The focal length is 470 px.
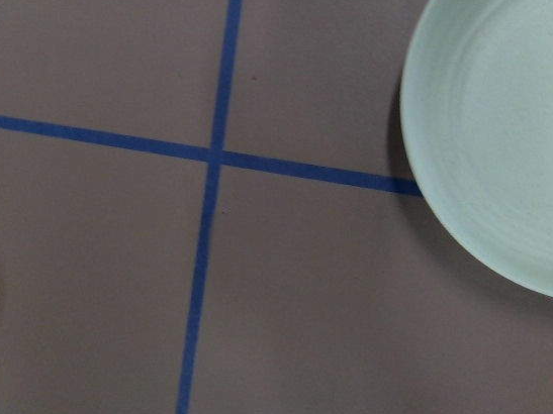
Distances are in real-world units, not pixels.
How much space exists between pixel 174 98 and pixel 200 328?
0.17 meters

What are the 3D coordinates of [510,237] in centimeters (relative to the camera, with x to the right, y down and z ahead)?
(14.8, 2.0, 29.9)

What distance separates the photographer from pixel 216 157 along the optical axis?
0.34 m

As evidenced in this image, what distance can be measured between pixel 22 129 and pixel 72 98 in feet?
0.16

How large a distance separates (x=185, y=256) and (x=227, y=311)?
0.169 ft

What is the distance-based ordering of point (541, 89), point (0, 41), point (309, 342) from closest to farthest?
1. point (541, 89)
2. point (309, 342)
3. point (0, 41)

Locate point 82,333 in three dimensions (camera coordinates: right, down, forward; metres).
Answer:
(-0.154, 0.101, 0.366)

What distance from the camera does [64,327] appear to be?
0.37 metres

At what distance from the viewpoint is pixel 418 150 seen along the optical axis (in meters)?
0.29

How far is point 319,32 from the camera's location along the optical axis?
0.32 metres

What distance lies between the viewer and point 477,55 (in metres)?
0.30

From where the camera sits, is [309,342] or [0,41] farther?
[0,41]

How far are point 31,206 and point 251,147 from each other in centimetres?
18.4

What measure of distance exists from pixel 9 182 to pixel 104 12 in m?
0.15

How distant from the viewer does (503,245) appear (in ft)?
0.97

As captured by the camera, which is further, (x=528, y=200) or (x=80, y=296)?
(x=80, y=296)

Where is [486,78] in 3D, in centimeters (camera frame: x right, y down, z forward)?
(13.2, -8.1, 29.8)

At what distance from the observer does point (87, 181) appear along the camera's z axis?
1.167 ft

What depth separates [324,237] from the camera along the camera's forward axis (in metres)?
0.33

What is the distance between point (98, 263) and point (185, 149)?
0.11 metres

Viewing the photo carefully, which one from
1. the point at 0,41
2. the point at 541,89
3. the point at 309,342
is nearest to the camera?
the point at 541,89

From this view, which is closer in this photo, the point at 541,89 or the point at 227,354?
the point at 541,89

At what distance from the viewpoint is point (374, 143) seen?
1.045 ft
